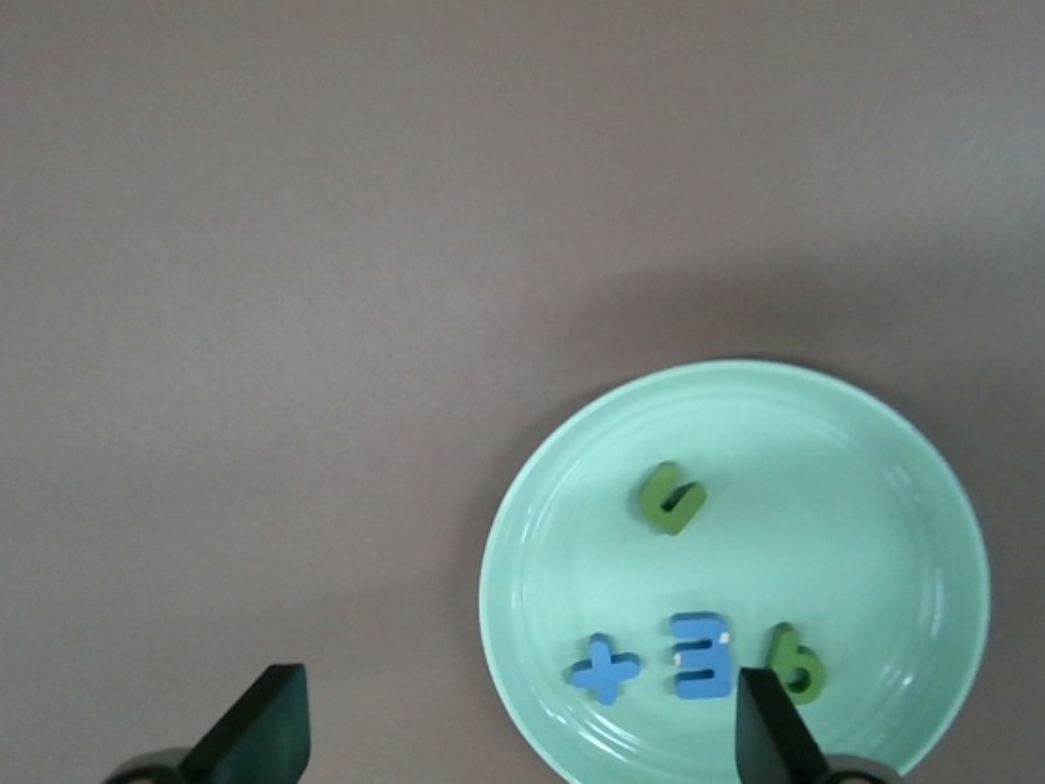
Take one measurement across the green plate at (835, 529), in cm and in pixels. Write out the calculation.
True span ≈ 19.8 cm
Edges: (496, 686), (965, 497)
Apparent span = sqrt((965 - 496)^2 + (686 - 497)^2) = 506 px
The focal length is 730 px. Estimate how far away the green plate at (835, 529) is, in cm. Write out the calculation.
Distance from the camera = focal length * true span / apparent span = 730 * 19.8 / 506 = 28.6 cm
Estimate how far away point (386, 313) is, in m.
0.31
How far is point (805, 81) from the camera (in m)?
0.28
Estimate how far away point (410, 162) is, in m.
0.30
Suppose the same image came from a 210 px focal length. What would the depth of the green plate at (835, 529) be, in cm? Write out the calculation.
Distance from the camera = focal length * true span / apparent span = 210 * 19.8 / 506 = 8.2 cm
